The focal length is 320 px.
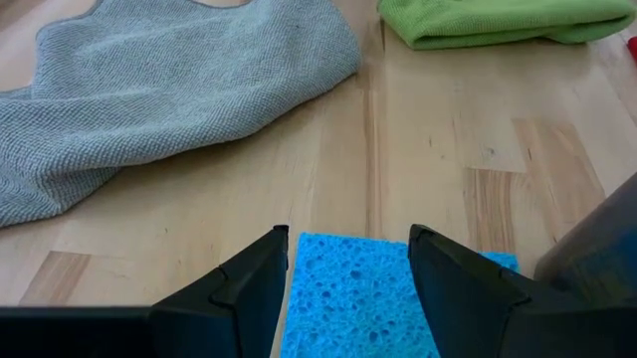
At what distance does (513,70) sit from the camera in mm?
250

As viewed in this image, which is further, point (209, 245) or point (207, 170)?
point (207, 170)

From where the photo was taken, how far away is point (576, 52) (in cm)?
26.5

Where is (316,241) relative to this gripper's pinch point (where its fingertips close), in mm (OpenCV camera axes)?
(-13, 9, 46)

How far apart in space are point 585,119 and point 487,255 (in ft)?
0.48

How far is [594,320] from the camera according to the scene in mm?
42

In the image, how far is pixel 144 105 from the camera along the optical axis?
20.0 cm

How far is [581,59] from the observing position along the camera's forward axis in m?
0.26

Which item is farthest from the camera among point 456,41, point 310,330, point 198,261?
point 456,41

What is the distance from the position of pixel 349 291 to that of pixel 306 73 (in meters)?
0.14

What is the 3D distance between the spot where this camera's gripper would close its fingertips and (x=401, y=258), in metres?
0.05

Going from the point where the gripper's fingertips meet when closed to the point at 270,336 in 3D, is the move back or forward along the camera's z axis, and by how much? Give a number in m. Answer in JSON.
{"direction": "back", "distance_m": 0.027}

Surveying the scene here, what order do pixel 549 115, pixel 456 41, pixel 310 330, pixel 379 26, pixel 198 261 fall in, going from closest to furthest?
pixel 310 330
pixel 198 261
pixel 549 115
pixel 456 41
pixel 379 26

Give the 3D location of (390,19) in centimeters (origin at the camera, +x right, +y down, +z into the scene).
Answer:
(5.6, -13.2, 26.1)

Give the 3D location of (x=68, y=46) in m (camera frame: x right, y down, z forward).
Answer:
(-0.184, -0.099, 0.232)

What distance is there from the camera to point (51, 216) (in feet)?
0.56

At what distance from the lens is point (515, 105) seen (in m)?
0.23

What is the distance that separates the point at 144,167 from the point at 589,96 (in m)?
0.31

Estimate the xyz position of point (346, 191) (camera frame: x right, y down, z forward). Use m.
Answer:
(0.015, 0.005, 0.186)

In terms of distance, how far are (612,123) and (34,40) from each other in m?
0.44

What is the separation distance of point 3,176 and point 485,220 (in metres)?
0.26

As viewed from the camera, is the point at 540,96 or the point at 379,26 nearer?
the point at 540,96

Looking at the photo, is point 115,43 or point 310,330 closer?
point 310,330

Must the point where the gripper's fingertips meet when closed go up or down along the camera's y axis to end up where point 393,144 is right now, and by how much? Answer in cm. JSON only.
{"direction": "up", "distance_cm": 4.3}

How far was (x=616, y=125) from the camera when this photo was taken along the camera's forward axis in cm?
22.0

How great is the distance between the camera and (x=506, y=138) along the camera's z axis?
21.1 cm

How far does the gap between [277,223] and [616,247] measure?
5.59 inches
